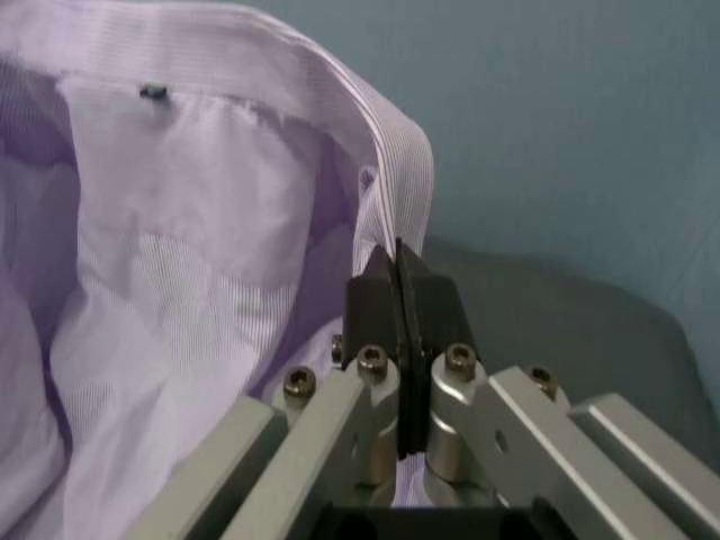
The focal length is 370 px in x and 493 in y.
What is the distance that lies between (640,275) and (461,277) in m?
0.219

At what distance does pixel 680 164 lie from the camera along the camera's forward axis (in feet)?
1.255

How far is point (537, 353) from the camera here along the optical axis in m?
0.420

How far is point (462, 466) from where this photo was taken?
0.094m

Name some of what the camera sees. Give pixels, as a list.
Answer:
- cloth (203,225)

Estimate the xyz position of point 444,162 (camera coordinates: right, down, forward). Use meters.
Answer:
(0.110, -0.103, 0.456)

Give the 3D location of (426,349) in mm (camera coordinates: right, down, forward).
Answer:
(19, 15, 98)

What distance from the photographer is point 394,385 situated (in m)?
0.090

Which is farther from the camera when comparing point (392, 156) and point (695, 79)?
point (695, 79)

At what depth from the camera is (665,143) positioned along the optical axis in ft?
1.238

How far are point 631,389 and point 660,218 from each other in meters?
0.151

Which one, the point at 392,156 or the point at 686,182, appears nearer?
the point at 392,156

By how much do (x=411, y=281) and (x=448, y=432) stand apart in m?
0.039

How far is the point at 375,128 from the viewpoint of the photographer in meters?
0.145

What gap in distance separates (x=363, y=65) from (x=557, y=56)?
202 mm

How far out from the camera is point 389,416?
90 millimetres

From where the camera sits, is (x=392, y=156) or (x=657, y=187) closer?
(x=392, y=156)

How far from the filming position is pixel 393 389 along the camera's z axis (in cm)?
8.9
